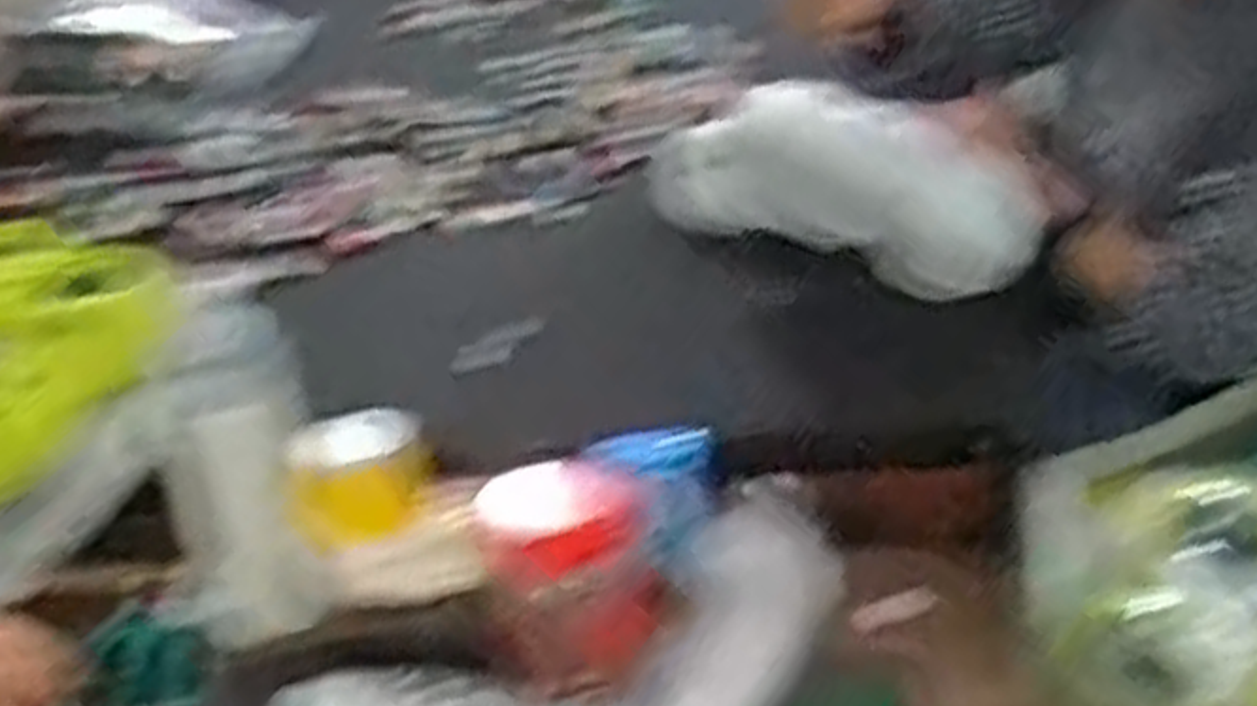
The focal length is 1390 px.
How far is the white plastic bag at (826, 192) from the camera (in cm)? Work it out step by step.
Opposite edges: (656, 147), (1037, 257)
True size ≈ 33.5 cm
Size in pixels = sqrt((1037 - 656)^2 + (257 - 147)^2) = 397 px
Distance = focal length * true size / size in pixels = 1390 * 33.5 / 397 = 117.3 cm
